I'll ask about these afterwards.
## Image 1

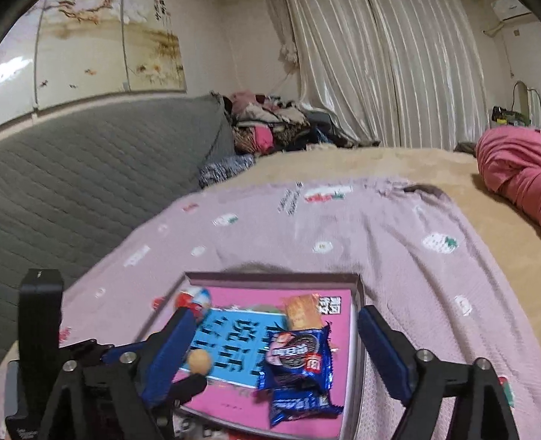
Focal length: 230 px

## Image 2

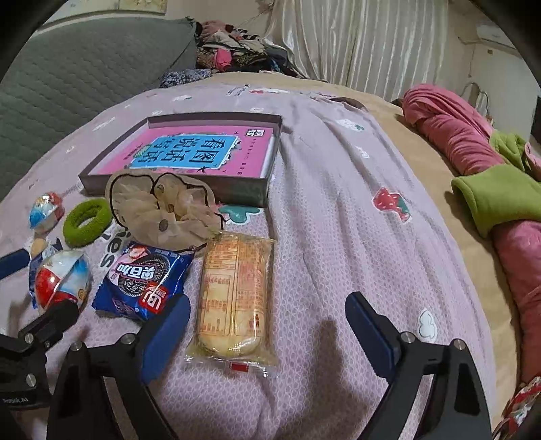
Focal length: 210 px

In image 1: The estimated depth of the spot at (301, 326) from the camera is 246mm.
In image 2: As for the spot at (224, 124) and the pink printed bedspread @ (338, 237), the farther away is the spot at (224, 124).
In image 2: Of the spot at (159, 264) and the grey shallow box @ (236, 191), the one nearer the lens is the spot at (159, 264).
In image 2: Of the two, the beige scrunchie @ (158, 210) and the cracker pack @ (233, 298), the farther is the beige scrunchie.
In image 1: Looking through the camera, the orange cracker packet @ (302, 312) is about 263mm away.
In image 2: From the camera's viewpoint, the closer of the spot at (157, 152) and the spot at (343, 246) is the spot at (343, 246).
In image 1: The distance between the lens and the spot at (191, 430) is 160mm.
